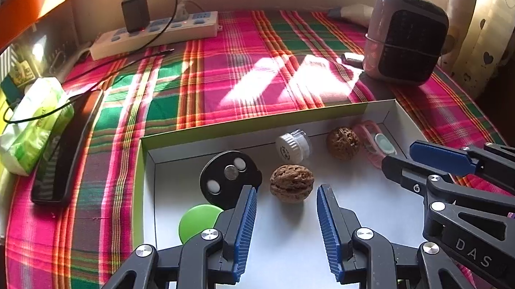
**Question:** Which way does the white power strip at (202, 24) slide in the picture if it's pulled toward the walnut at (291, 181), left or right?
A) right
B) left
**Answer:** A

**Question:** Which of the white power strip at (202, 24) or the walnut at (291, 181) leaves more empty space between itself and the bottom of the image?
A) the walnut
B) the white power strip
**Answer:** B

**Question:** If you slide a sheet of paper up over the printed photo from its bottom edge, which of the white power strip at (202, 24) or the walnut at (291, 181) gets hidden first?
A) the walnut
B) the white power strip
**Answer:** A

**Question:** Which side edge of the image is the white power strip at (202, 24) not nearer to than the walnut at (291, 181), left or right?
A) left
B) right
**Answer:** B

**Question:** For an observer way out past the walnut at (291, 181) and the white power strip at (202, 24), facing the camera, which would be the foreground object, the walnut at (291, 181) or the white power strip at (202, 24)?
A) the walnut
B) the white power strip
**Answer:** B

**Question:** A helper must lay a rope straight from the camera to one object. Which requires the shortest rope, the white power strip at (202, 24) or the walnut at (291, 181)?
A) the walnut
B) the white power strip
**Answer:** A

